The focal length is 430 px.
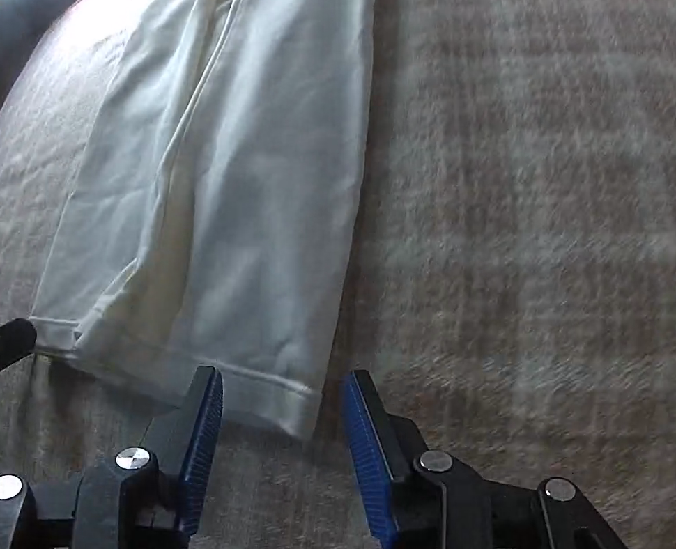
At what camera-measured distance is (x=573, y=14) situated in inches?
5.92

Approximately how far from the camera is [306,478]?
153 millimetres

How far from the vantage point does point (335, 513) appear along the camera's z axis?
0.475ft

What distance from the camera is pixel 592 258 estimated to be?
13.6 centimetres

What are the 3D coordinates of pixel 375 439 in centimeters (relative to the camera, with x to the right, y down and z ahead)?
(0.9, 3.6, 8.9)

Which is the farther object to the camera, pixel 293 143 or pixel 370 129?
pixel 370 129

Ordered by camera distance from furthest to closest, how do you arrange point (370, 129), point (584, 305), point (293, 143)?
point (370, 129) → point (293, 143) → point (584, 305)

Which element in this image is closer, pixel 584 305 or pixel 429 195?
pixel 584 305

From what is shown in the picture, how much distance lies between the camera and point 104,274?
7.51 inches

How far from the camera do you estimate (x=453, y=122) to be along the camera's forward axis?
17.1 cm

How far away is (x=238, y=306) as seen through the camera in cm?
15.2

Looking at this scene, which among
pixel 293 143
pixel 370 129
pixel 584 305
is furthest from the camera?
pixel 370 129

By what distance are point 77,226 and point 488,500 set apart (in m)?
0.238

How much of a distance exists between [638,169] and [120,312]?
215 millimetres

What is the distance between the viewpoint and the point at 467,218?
0.159 meters

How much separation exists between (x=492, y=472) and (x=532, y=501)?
6.7cm

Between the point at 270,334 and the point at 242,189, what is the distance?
5.7 centimetres

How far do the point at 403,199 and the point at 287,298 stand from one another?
64mm

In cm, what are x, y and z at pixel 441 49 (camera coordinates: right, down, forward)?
(5.2, -10.5, 18.0)

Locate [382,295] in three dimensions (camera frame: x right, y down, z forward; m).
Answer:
(0.017, 0.008, 0.164)

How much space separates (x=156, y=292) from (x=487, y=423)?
135 mm

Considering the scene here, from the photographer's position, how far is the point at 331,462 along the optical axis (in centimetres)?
15.2

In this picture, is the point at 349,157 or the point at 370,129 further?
the point at 370,129
